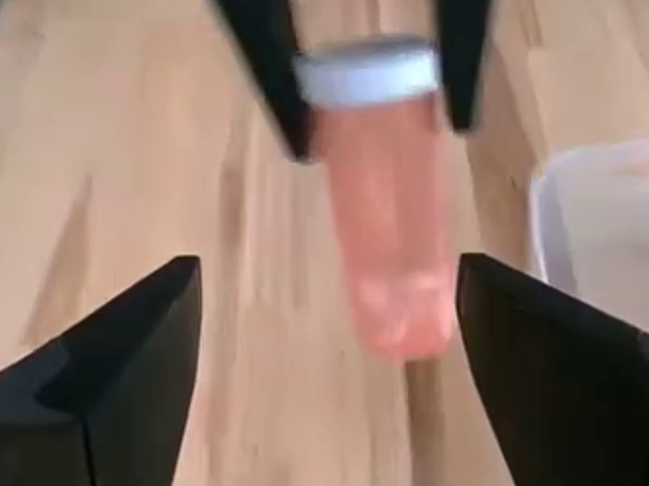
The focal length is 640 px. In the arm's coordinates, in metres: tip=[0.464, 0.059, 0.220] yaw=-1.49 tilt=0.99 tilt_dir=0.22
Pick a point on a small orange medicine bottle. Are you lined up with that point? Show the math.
Small orange medicine bottle: at (389, 200)
Going straight down, the gripper lands at: (357, 333)
Error right in the image ≈ 0.010 m
Error up in the image ≈ 0.016 m
Image right, in the arm's axes = (cos(yaw), sin(yaw)) = (cos(-1.49), sin(-1.49)) = (0.081, -0.997)
Image up, in the arm's axes = (-sin(yaw), cos(yaw)) = (0.997, 0.081)
Move = error right × image right + error up × image up = 0.010 × (0.081, -0.997) + 0.016 × (0.997, 0.081) = (0.017, -0.009) m
New position = tip + move = (0.464, 0.059) + (0.017, -0.009) = (0.481, 0.050) m
Length of the move = √(0.017² + (-0.009)²) = 0.019 m
Lined up (within 0.02 m)? 0.019 < 0.02, so yes
